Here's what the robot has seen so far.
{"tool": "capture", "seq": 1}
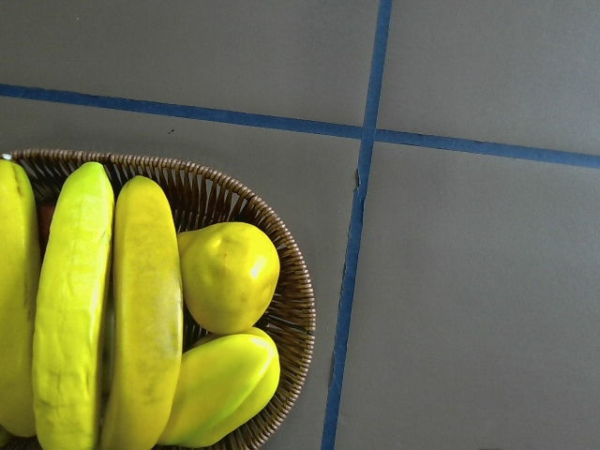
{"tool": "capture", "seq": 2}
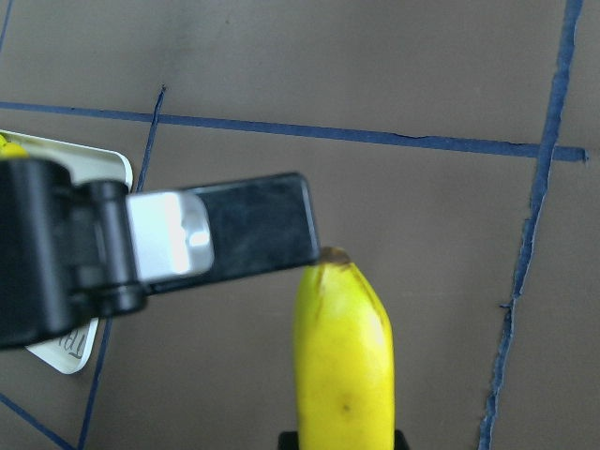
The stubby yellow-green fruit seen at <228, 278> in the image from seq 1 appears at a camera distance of 26.6 centimeters.
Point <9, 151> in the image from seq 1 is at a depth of 35.6 centimeters.
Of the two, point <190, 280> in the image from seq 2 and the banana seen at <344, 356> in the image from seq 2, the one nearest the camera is point <190, 280> in the image from seq 2.
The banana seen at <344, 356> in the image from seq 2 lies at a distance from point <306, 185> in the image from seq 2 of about 4.5 centimeters.
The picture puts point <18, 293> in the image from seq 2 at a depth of 6.6 centimeters.
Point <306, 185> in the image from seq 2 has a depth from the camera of 9.8 centimeters.
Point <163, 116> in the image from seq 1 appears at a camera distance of 35.3 centimeters.
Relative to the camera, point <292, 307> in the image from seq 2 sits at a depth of 38.5 centimeters.
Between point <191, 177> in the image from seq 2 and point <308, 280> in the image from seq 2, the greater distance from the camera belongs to point <191, 177> in the image from seq 2.
